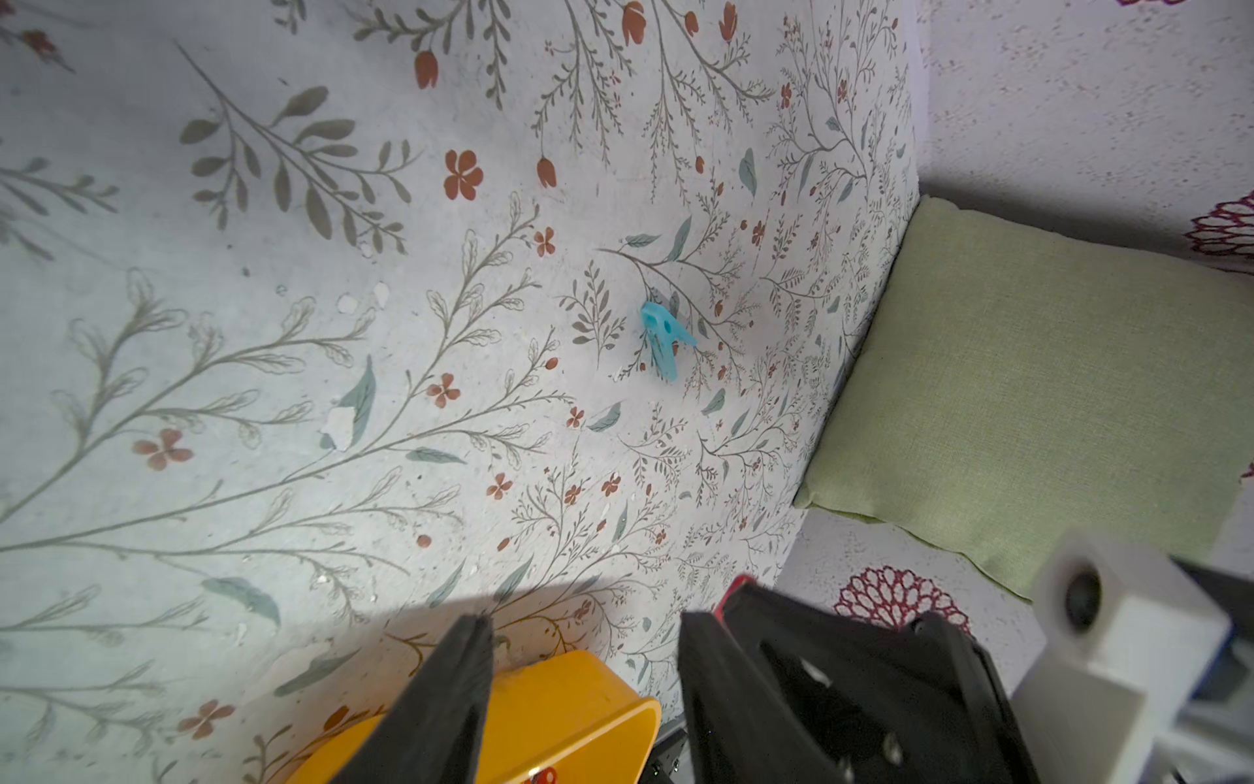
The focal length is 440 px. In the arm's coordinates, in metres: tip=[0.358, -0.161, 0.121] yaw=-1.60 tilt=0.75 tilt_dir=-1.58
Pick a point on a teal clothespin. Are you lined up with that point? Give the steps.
Teal clothespin: pixel (661, 339)
Going straight down, the gripper lands at: (392, 422)
Offset right in the image ≈ 0.156 m
Offset up in the image ≈ -0.004 m
Image right, in the arm's axes = (cos(yaw), sin(yaw)) = (cos(-1.60), sin(-1.60)) = (-0.029, -1.000)
Image up, in the arm's axes = (-sin(yaw), cos(yaw)) = (1.000, -0.029)
Move = offset right · image right + offset up · image up = 0.156 · (-0.029, -1.000) + (-0.004) · (1.000, -0.029) = (-0.009, -0.156) m
Target = tip + move = (0.358, -0.161) + (-0.009, -0.156) = (0.349, -0.317) m
Length of the move = √((-0.009)² + (-0.156)²) = 0.156 m
Lined up (within 0.02 m)? 0.156 ≥ 0.02, so no
